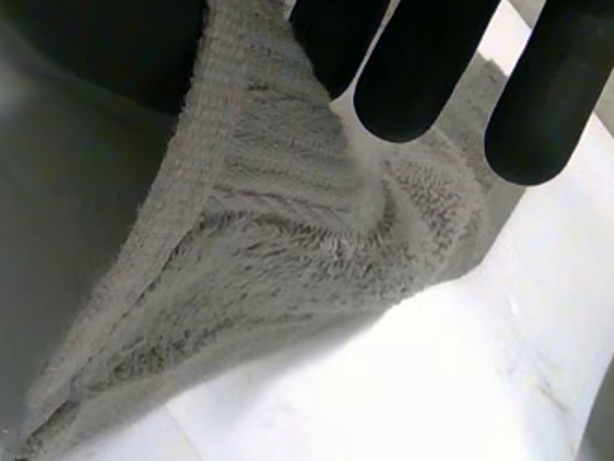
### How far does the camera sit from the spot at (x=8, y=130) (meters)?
0.178 meters

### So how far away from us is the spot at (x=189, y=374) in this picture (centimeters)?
17.9 centimeters

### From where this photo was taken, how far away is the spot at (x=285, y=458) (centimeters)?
19.0 centimeters

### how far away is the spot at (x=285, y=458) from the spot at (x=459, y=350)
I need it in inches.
4.0 inches

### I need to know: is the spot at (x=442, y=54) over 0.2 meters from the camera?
nope

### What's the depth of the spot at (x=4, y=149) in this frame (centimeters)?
17.5 centimeters

